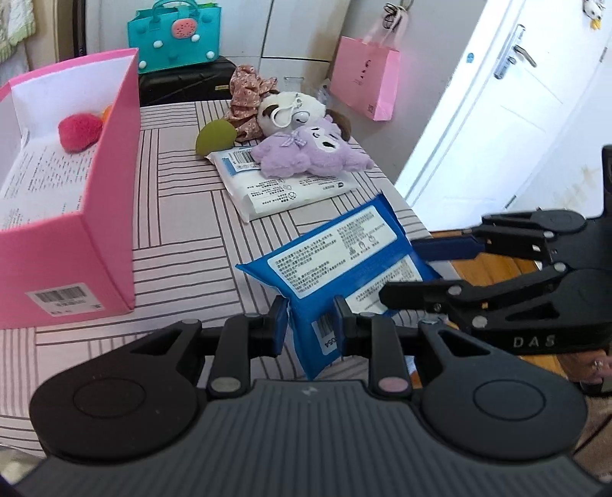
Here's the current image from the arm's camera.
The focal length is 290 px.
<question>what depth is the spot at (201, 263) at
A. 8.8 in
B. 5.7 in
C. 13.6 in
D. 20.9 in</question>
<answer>A. 8.8 in</answer>
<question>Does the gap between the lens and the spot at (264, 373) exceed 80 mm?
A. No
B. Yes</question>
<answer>B. Yes</answer>
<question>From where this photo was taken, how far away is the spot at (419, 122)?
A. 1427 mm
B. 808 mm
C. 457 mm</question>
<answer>B. 808 mm</answer>
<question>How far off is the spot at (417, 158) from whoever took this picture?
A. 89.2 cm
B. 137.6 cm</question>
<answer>A. 89.2 cm</answer>
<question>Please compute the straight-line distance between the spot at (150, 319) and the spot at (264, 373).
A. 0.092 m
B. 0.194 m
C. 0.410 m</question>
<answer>A. 0.092 m</answer>
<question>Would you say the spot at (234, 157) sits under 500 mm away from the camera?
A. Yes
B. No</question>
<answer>A. Yes</answer>
